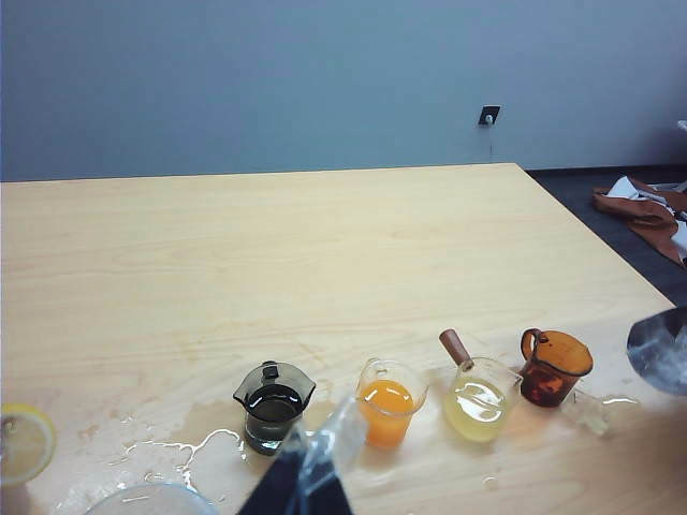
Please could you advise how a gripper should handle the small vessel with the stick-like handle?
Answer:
Grip its handle gently and keep it level
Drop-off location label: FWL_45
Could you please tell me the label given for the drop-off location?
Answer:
The drop-off location label is FWL_45.
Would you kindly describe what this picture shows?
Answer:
Several small glass vessels, some holding liquid, stand on a wet, light wooden table in front of a blue-grey wall.
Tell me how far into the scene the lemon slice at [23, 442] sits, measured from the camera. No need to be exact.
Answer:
31 cm
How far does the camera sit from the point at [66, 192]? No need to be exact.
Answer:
68 cm
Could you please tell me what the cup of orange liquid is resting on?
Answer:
A light wooden table
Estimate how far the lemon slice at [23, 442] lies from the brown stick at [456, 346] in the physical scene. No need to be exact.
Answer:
37 cm
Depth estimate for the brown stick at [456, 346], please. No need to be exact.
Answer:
50 cm
